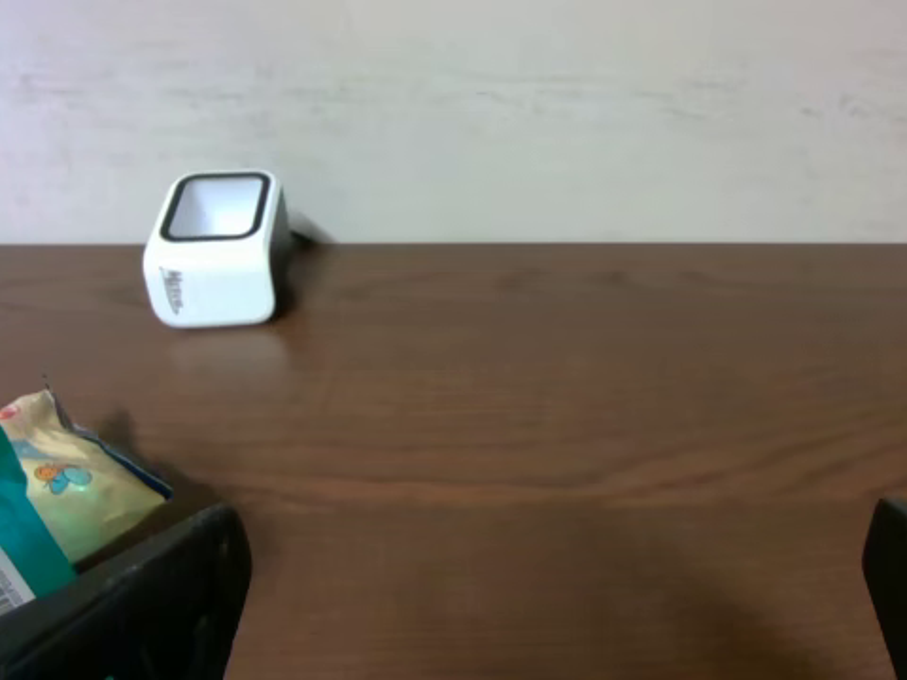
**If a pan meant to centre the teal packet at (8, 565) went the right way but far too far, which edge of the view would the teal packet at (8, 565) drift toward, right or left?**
Right.

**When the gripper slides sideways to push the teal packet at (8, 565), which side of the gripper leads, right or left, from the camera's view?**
Left.

